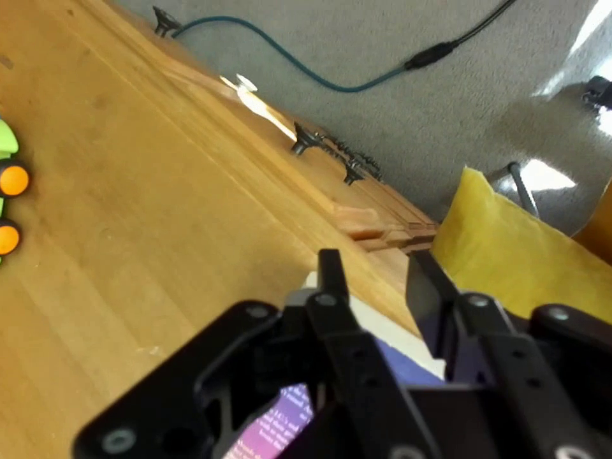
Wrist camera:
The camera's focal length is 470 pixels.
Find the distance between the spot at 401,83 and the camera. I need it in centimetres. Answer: About 98.2 cm
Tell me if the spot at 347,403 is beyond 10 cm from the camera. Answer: No
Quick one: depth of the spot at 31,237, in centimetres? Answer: About 33.8 cm
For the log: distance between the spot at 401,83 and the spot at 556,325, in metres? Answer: About 0.934 m
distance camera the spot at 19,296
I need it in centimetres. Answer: About 34.3 cm
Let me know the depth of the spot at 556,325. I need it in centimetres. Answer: About 11.8 cm
